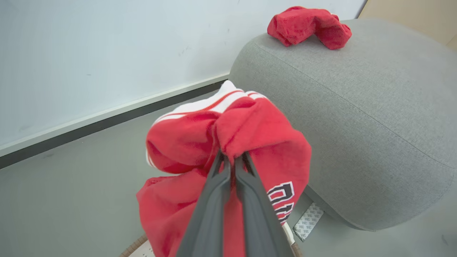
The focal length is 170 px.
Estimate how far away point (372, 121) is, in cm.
31.3
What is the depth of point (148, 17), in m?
0.47
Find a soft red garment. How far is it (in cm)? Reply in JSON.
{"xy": [299, 22], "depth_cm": 36.9}
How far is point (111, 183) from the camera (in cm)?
48.1
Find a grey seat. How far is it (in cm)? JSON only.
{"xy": [365, 95], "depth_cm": 33.0}
